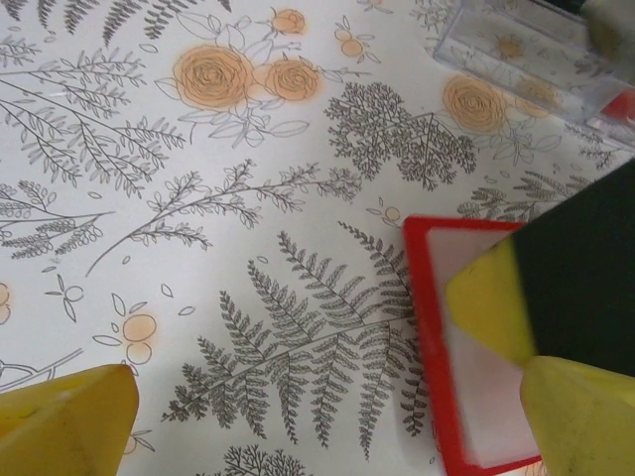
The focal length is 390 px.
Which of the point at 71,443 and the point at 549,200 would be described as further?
the point at 549,200

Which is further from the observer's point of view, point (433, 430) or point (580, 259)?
point (433, 430)

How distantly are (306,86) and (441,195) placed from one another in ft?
0.303

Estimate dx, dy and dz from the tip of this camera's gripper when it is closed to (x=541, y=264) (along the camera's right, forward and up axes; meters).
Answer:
(0.052, 0.001, 0.028)

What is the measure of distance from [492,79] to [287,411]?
216 mm

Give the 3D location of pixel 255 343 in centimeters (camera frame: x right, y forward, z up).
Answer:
(-2.8, 16.4, -4.5)

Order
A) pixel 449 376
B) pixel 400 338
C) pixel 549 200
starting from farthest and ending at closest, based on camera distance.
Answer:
pixel 549 200
pixel 400 338
pixel 449 376

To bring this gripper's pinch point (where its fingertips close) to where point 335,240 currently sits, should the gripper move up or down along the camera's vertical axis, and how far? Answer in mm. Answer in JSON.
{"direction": "up", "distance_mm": 33}

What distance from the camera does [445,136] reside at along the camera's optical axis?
0.213 metres

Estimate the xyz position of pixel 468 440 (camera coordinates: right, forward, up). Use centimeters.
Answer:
(5.7, 14.7, -7.8)

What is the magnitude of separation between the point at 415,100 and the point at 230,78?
0.333 ft

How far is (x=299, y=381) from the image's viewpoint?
0.534 feet

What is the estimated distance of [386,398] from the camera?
0.166 metres

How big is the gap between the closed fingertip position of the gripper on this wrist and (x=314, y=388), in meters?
0.075

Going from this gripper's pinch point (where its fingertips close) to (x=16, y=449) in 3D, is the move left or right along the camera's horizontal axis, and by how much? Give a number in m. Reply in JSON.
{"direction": "left", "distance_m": 0.050}

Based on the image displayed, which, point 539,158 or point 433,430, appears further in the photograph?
point 539,158

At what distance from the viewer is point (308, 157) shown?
0.195 m

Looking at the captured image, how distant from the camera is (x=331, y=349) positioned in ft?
0.554

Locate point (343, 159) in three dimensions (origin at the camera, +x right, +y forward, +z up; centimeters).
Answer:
(1.2, 19.8, 4.1)

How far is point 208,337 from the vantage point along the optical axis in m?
0.162

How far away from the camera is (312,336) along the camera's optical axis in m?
0.169

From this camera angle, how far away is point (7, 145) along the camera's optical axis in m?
0.172

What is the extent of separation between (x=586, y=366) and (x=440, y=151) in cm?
14.8

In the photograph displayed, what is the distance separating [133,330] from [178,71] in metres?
0.130

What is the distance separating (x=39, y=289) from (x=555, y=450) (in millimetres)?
183

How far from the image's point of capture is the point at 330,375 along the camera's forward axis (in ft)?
0.543

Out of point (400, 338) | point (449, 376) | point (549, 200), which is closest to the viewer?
point (449, 376)
